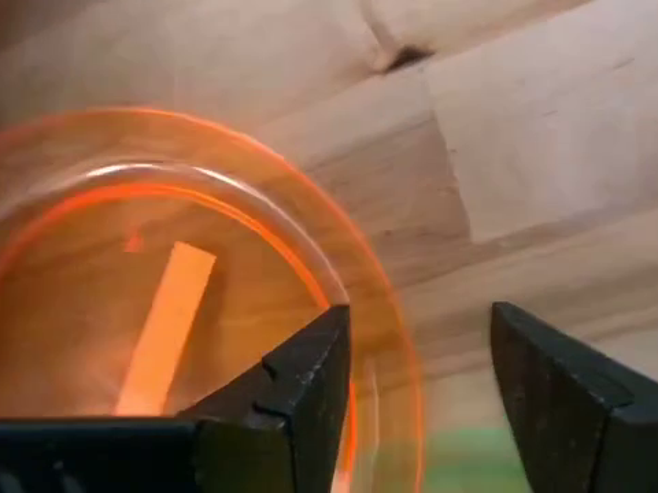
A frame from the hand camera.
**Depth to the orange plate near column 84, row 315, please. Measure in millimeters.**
147mm

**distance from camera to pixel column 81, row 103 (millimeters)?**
134mm

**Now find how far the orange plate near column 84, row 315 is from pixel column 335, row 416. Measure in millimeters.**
99mm

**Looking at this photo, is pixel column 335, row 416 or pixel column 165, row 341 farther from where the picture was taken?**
pixel column 165, row 341

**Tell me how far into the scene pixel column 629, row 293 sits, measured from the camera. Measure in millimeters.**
100mm

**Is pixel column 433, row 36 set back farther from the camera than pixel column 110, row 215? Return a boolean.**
false

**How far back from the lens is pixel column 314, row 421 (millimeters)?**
71mm

